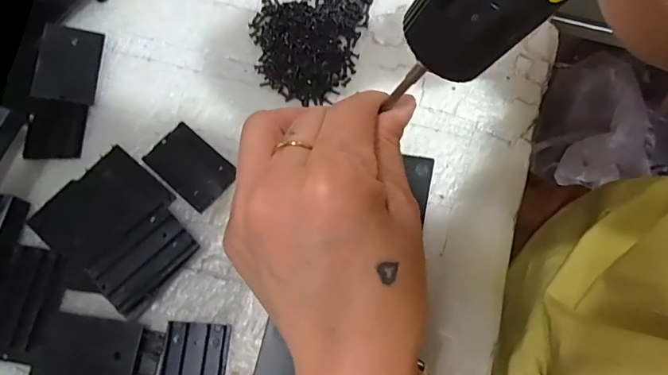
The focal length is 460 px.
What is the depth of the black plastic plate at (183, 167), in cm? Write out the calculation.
Edges: (161, 139), (221, 194)
True span ≈ 5.1 cm
Span in pixels = √((221 - 161)² + (194 - 139)²) = 81 px
Distance = focal length · true span / span in pixels = 460 · 5.1 / 81 = 29.0 cm
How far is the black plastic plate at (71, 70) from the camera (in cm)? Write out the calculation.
Edges: (73, 27), (61, 100)
True span ≈ 4.9 cm
Span in pixels = √((73 - 61)² + (100 - 27)²) = 74 px
Distance = focal length · true span / span in pixels = 460 · 4.9 / 74 = 30.5 cm
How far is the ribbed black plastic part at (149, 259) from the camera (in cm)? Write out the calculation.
Edges: (105, 297), (186, 230)
True span ≈ 6.0 cm
Span in pixels = √((186 - 105)² + (297 - 230)²) = 105 px
Distance = focal length · true span / span in pixels = 460 · 6.0 / 105 = 26.3 cm
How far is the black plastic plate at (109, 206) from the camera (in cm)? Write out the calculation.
Edges: (49, 247), (147, 171)
True span ≈ 7.6 cm
Span in pixels = √((147 - 49)² + (247 - 171)²) = 124 px
Distance = focal length · true span / span in pixels = 460 · 7.6 / 124 = 28.2 cm
